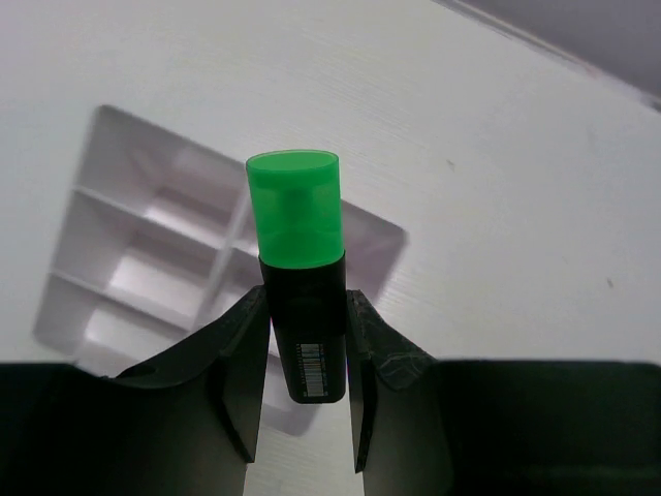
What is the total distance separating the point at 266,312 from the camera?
130 mm

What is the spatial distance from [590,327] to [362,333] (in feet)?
1.321

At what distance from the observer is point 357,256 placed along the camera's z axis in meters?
0.286

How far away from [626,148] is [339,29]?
0.341m

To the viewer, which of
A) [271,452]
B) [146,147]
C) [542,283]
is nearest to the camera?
[146,147]

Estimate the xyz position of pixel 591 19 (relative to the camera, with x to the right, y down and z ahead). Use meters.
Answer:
(0.282, -0.244, 0.421)

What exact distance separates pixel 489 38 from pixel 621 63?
0.525ft

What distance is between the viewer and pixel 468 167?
40.6cm

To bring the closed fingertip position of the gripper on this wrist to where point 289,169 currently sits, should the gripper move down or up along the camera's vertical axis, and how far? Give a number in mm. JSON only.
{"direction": "up", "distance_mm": 39}

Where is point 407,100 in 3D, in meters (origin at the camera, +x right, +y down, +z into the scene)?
(0.085, -0.152, 0.406)

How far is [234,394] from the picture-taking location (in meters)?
0.085

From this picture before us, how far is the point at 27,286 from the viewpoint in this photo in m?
0.322

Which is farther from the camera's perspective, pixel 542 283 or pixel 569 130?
pixel 569 130

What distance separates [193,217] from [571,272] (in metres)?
0.372

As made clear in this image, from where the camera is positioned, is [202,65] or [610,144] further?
[610,144]

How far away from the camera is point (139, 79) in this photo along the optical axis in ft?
1.193

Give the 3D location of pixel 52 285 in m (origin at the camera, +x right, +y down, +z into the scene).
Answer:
(-0.168, 0.021, 0.249)

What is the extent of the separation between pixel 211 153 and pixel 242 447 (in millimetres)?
180

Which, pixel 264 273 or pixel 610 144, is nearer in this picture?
pixel 264 273

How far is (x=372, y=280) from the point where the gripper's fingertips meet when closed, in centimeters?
11.6

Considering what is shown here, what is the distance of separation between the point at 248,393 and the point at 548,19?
51.6 cm

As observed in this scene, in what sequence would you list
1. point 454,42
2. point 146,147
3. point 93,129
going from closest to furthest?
1. point 93,129
2. point 146,147
3. point 454,42

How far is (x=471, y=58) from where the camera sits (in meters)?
0.428

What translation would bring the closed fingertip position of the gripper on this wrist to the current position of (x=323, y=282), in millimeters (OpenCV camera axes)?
(6, -7, -24)

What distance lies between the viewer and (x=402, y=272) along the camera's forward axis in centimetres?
37.7

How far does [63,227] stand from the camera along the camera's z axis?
0.779ft

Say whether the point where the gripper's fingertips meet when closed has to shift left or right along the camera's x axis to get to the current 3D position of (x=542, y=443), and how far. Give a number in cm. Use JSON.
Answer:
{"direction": "right", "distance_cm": 2.2}
